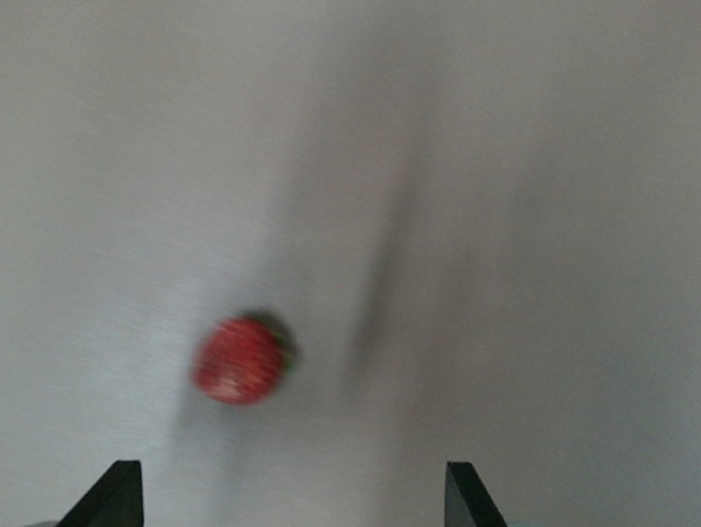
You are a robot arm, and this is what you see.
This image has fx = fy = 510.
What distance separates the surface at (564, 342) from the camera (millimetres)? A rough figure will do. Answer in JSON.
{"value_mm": 209}
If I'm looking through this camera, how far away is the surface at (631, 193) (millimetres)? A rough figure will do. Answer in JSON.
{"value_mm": 211}
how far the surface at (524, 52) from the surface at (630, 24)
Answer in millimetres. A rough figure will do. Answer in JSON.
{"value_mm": 44}
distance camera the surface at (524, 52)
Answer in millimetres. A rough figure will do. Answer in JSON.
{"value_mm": 209}
